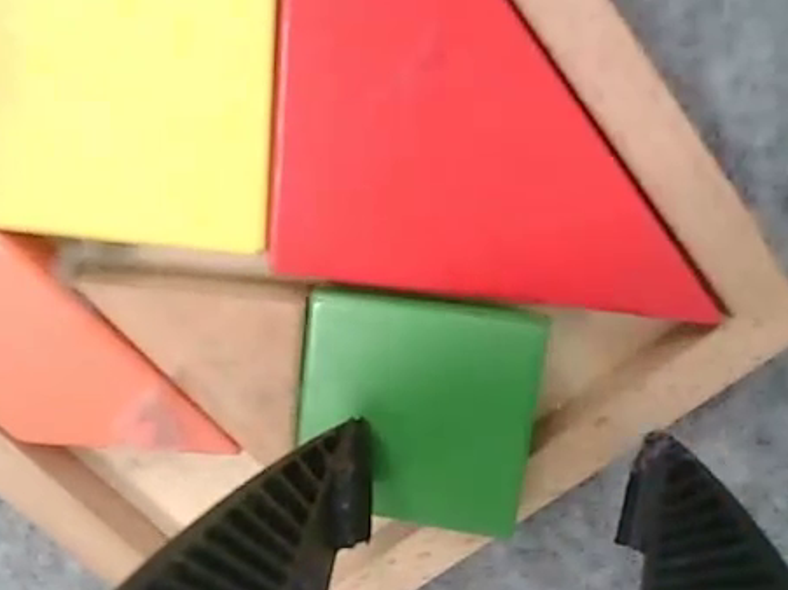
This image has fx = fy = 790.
### Scanning the photo from top to bottom, do you reach the green square after the red triangle?
a. no b. yes
b

### If the robot collected items in top-down order as shown in the photo, which of the green square or the red triangle would be collected earlier?
a. the red triangle b. the green square
a

